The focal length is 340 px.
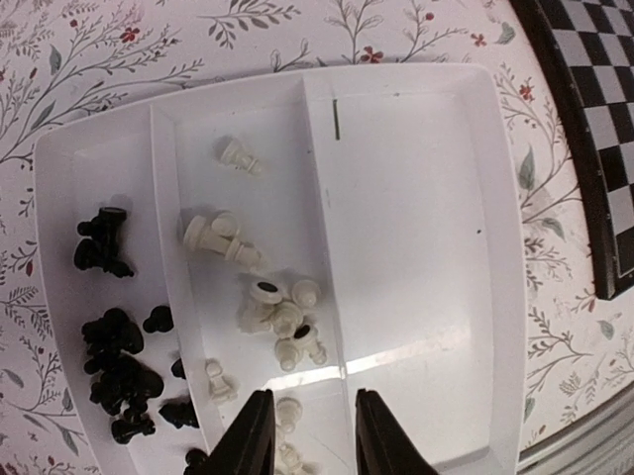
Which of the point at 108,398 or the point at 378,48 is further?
the point at 378,48

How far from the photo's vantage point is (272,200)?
18.4 cm

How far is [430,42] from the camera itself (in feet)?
0.623

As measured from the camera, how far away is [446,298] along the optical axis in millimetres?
188

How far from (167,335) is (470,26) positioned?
0.287 metres

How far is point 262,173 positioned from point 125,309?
11.8cm

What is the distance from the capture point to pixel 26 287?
18.0 cm

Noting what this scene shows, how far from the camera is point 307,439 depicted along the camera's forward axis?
184mm

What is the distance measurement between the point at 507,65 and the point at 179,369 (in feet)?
0.959

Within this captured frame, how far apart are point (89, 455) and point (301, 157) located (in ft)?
0.889

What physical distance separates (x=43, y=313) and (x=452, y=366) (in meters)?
0.279

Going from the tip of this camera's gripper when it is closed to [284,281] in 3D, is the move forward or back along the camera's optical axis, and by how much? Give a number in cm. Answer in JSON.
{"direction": "forward", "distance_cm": 9.1}

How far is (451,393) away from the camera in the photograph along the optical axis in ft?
0.618

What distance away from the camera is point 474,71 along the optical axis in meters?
0.160

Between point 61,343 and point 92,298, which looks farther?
point 92,298

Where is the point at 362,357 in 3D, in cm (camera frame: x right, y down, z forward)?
(2.8, 7.2, 18.6)

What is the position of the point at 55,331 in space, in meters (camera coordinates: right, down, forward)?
(-0.145, 0.055, 0.146)

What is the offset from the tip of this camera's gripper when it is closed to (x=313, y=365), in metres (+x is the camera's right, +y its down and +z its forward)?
(-0.001, 0.025, 0.091)

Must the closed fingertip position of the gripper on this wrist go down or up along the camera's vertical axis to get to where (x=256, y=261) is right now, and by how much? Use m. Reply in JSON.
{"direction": "up", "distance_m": 0.036}

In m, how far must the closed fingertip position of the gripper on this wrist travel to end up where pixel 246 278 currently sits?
0.101

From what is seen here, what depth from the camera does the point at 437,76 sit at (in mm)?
168

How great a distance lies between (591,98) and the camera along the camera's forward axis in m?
0.177

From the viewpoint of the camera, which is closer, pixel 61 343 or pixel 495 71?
pixel 61 343

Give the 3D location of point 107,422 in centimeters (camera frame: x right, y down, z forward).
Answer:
(-13.4, 12.3, 16.7)

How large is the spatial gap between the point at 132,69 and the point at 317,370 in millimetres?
224
